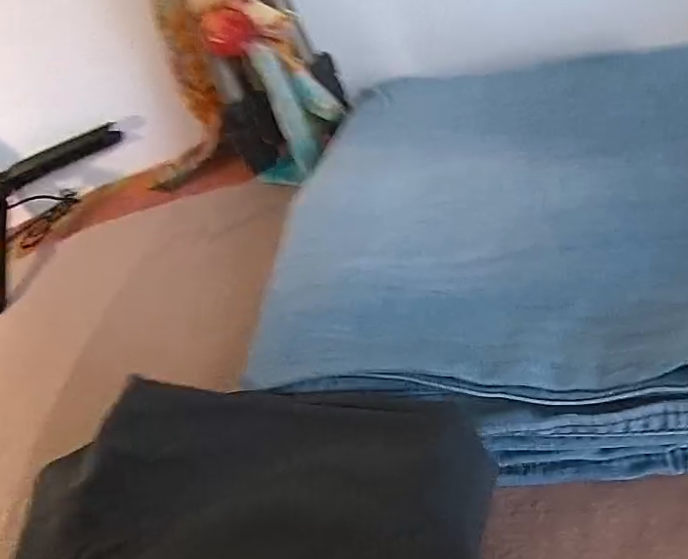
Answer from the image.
**Question:** Given pixel [137, 76] and pixel [454, 21], return the one farther from the camera.
**Answer:** pixel [137, 76]

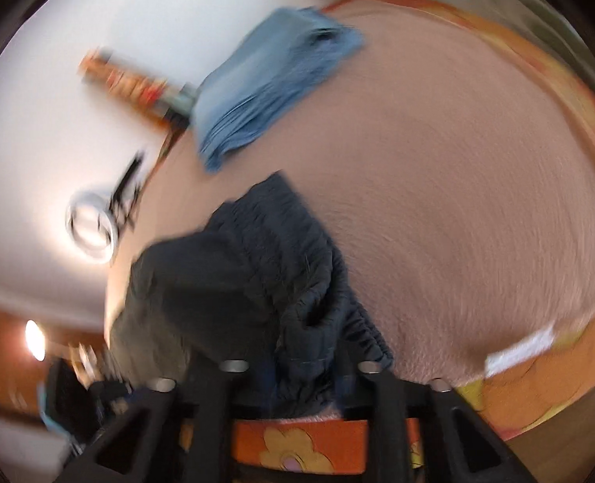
**Question:** Given pixel [333, 149] and pixel [270, 120], return the one farther from the camera.
**Answer:** pixel [270, 120]

